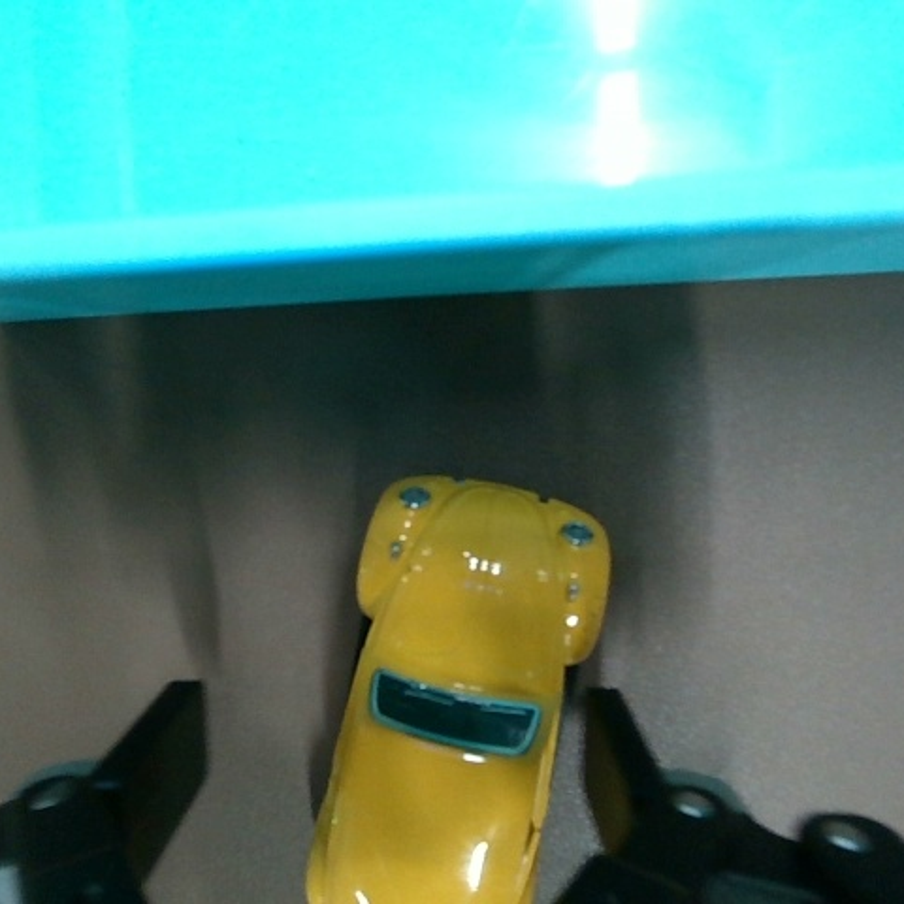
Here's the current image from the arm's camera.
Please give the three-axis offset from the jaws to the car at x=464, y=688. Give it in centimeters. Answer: 1.4 cm to the right, 2.5 cm up and 3.4 cm back, gripper frame.
